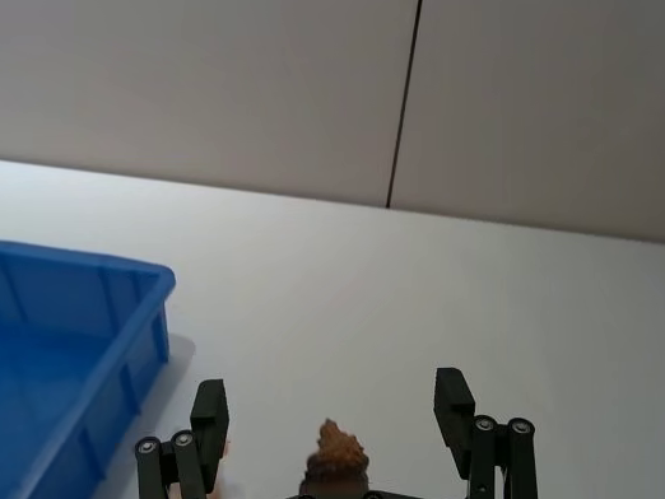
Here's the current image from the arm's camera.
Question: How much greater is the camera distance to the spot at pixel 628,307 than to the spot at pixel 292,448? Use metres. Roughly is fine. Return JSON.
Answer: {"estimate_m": 0.15}

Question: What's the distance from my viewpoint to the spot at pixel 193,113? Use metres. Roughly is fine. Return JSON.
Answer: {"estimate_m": 0.55}

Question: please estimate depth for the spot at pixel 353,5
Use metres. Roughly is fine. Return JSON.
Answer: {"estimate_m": 0.48}

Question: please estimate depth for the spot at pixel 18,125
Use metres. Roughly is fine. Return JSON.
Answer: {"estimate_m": 0.58}

